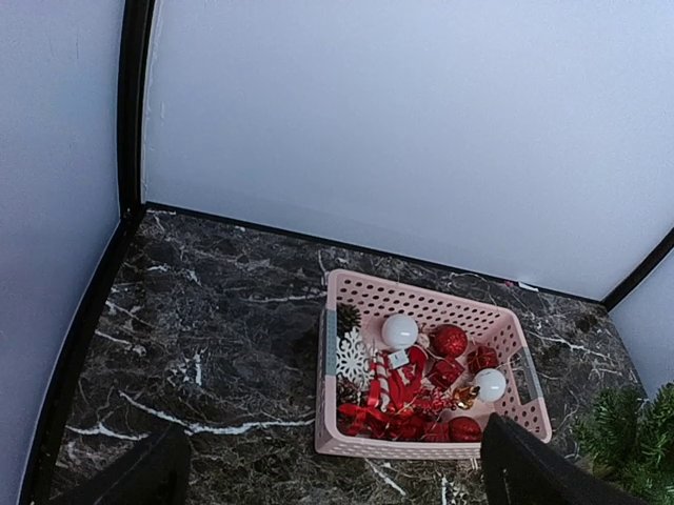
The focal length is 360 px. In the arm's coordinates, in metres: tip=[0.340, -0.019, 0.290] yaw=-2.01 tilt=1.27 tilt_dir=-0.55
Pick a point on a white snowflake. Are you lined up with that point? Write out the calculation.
White snowflake: pixel (352, 358)
Where the gripper would land if it went straight down: below the picture
Error right in the picture ≈ 0.114 m
Error up in the picture ≈ 0.196 m
Picture right, in the arm's axes = (cos(yaw), sin(yaw)) = (cos(-2.01), sin(-2.01)) = (-0.425, -0.905)
Picture up, in the arm's axes = (-sin(yaw), cos(yaw)) = (0.905, -0.425)
Move = error right * picture right + error up * picture up = 0.114 * (-0.425, -0.905) + 0.196 * (0.905, -0.425) = (0.129, -0.186) m
Target = tip + move = (0.340, -0.019) + (0.129, -0.186) = (0.469, -0.205) m
Distance to move = sqrt(0.129^2 + (-0.186)^2) = 0.226 m
Lined up (within 0.02 m)? 0.226 >= 0.02, so no
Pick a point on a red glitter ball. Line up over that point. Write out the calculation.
Red glitter ball: pixel (450, 340)
Where the gripper would land if it went straight down: below the picture
Error right in the picture ≈ 0.251 m
Error up in the picture ≈ 0.232 m
Picture right, in the arm's axes = (cos(yaw), sin(yaw)) = (cos(-2.01), sin(-2.01)) = (-0.425, -0.905)
Picture up, in the arm's axes = (-sin(yaw), cos(yaw)) = (0.905, -0.425)
Move = error right * picture right + error up * picture up = 0.251 * (-0.425, -0.905) + 0.232 * (0.905, -0.425) = (0.103, -0.326) m
Target = tip + move = (0.340, -0.019) + (0.103, -0.326) = (0.443, -0.345) m
Distance to move = sqrt(0.103^2 + (-0.326)^2) = 0.342 m
Lined up already (within 0.02 m)? 0.342 >= 0.02, so no
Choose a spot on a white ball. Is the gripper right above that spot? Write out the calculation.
White ball: pixel (399, 330)
Where the gripper would land if it went straight down: below the picture
Error right in the picture ≈ 0.175 m
Error up in the picture ≈ 0.237 m
Picture right, in the arm's axes = (cos(yaw), sin(yaw)) = (cos(-2.01), sin(-2.01)) = (-0.425, -0.905)
Picture up, in the arm's axes = (-sin(yaw), cos(yaw)) = (0.905, -0.425)
Move = error right * picture right + error up * picture up = 0.175 * (-0.425, -0.905) + 0.237 * (0.905, -0.425) = (0.140, -0.259) m
Target = tip + move = (0.340, -0.019) + (0.140, -0.259) = (0.480, -0.278) m
Distance to move = sqrt(0.140^2 + (-0.259)^2) = 0.294 m
Lined up (within 0.02 m)? 0.294 >= 0.02, so no
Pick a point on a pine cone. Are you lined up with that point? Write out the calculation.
Pine cone: pixel (348, 316)
Where the gripper would land if it went straight down: below the picture
Error right in the picture ≈ 0.106 m
Error up in the picture ≈ 0.250 m
Picture right, in the arm's axes = (cos(yaw), sin(yaw)) = (cos(-2.01), sin(-2.01)) = (-0.425, -0.905)
Picture up, in the arm's axes = (-sin(yaw), cos(yaw)) = (0.905, -0.425)
Move = error right * picture right + error up * picture up = 0.106 * (-0.425, -0.905) + 0.250 * (0.905, -0.425) = (0.181, -0.202) m
Target = tip + move = (0.340, -0.019) + (0.181, -0.202) = (0.521, -0.221) m
Distance to move = sqrt(0.181^2 + (-0.202)^2) = 0.271 m
Lined up (within 0.02 m)? 0.271 >= 0.02, so no
